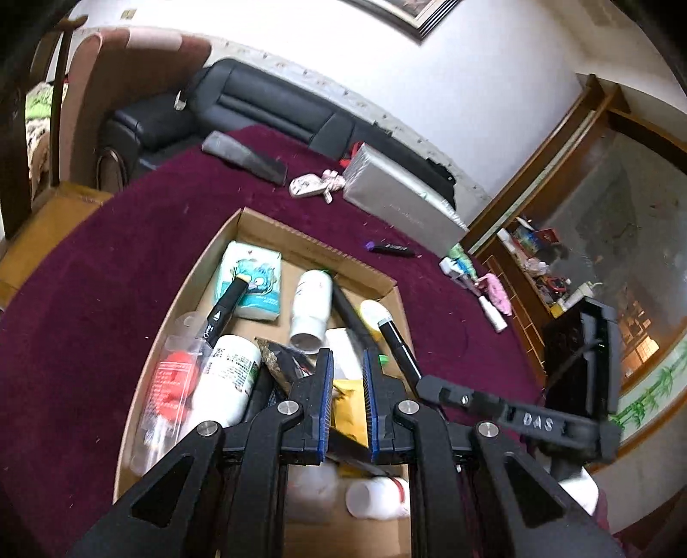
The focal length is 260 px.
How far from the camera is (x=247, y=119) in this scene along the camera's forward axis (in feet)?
3.596

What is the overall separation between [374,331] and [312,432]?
172 millimetres

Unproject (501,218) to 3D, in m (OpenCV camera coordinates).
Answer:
(1.100, -0.510, 1.569)

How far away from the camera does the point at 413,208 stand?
0.511 m

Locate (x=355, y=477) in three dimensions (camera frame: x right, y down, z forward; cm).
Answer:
(0.8, 13.2, 15.3)

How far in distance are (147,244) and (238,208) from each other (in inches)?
5.20

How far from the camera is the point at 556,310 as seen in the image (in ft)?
2.936

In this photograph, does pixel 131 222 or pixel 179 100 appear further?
pixel 179 100

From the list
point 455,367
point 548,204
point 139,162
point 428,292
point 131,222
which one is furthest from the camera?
point 548,204

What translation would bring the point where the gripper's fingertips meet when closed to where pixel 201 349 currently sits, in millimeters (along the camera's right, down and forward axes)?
(-82, -1, 2)

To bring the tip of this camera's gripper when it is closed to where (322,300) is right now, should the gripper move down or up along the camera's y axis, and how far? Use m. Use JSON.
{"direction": "up", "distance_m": 0.027}

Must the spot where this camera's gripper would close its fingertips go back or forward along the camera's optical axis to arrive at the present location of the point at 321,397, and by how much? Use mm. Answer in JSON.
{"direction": "back", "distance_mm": 46}

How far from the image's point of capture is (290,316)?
22.9 cm

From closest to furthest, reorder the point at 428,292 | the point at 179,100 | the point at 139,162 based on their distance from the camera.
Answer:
the point at 428,292 → the point at 139,162 → the point at 179,100

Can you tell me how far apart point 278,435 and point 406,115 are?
179.6cm

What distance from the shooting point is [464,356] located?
1.221 feet

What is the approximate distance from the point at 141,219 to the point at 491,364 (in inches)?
21.53

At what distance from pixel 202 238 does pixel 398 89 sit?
1642 mm

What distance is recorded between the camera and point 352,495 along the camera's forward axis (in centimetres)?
13.8

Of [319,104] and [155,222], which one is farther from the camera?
[319,104]

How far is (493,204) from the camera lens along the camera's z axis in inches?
60.78

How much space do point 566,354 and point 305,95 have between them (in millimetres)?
1535

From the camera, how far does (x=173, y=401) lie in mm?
104

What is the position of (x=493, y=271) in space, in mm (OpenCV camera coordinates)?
(868, -113, 1362)

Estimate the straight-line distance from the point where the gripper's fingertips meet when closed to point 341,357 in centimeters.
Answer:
7.1

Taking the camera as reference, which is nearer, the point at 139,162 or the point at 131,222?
the point at 131,222

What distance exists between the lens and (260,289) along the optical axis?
20.5 cm
